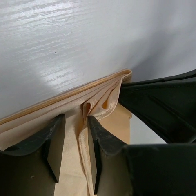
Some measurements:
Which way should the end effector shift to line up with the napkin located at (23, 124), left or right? Confirmed: left.
